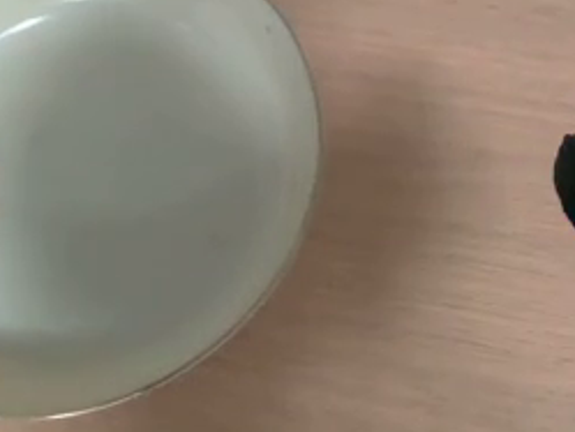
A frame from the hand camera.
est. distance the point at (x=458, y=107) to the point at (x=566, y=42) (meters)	0.043
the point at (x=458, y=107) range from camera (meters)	0.225
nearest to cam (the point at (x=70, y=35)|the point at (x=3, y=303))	point at (x=3, y=303)
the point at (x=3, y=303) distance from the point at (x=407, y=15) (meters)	0.149
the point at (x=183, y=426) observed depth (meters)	0.184
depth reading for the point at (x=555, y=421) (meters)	0.186
